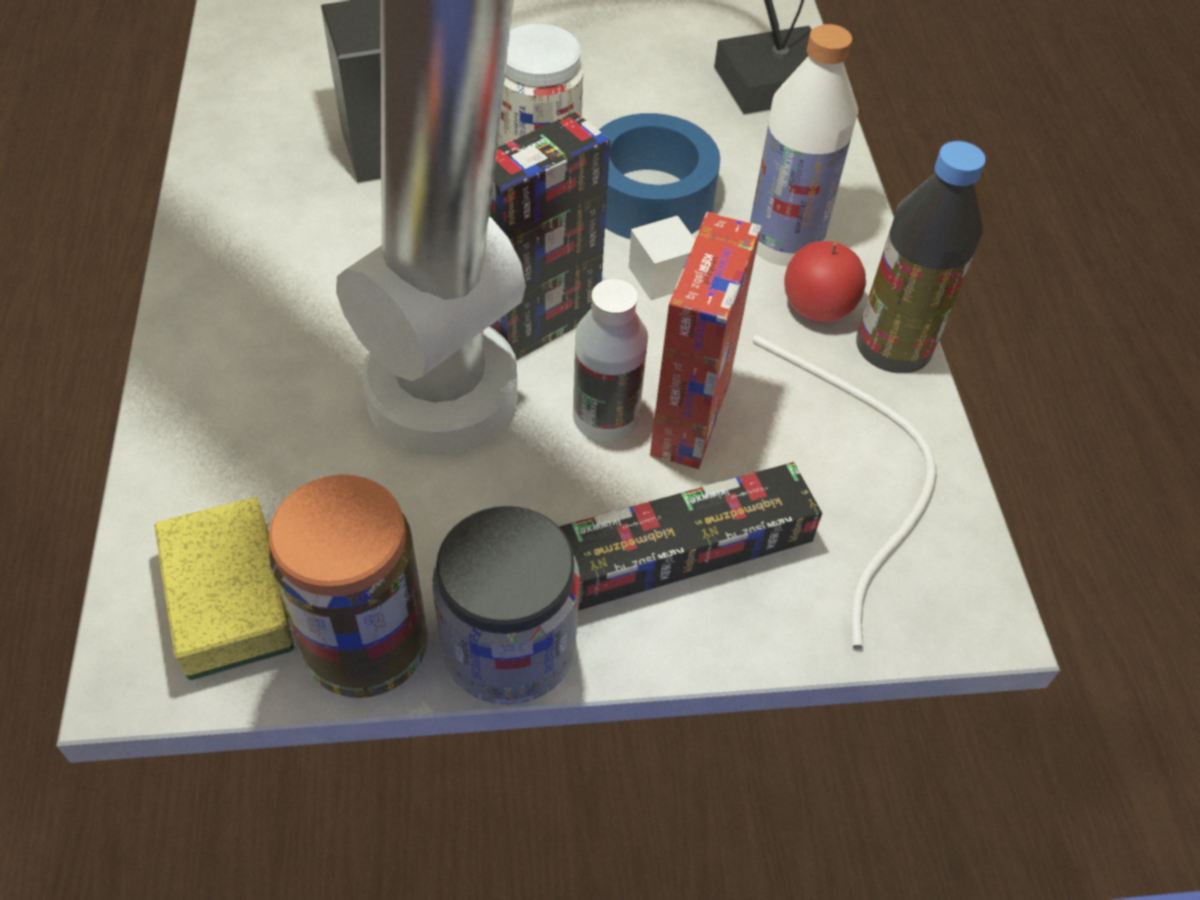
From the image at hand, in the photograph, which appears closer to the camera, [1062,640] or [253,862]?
[253,862]

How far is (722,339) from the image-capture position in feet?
2.409

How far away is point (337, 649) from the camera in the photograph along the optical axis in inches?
26.45

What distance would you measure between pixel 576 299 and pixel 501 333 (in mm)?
66

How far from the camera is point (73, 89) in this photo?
256.4 cm

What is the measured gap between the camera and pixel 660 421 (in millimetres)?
818

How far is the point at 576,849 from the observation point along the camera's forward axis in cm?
161.2

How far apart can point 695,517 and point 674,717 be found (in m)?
1.022

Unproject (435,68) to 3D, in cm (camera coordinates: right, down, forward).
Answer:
(-8.2, -19.1, 58.3)

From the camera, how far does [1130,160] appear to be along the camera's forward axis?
2.567m

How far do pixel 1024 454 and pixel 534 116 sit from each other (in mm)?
1424

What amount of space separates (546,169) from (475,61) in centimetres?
19.2

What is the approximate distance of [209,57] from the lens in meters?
1.118

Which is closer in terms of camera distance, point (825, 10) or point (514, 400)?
point (514, 400)

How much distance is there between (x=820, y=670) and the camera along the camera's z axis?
754mm

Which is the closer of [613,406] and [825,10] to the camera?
[613,406]

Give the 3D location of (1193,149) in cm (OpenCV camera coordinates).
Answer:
(132.5, -67.1, 259.9)

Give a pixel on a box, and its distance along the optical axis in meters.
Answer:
[691,533], 0.769 meters

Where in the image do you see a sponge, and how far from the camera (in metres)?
(221, 589), 0.733 metres
